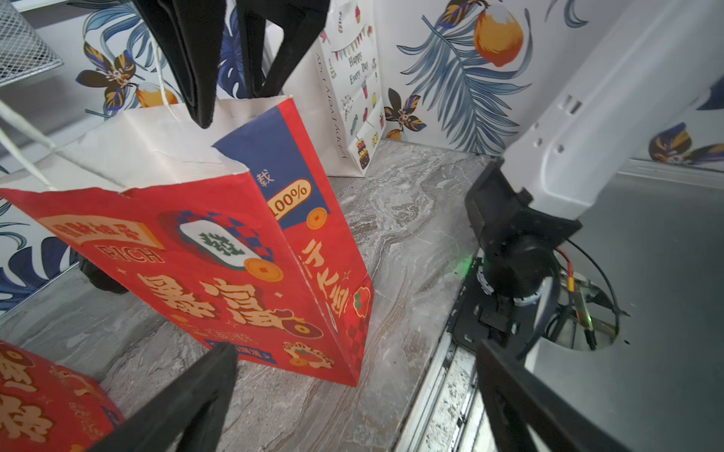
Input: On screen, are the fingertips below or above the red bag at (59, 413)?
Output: above
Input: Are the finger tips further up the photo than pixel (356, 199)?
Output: no
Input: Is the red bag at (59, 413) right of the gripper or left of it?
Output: left
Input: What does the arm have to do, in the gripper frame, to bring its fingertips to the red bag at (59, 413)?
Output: 10.9 in to the left, then 6.8 in down, then 2.7 in forward
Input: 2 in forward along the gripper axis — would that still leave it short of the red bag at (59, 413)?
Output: yes
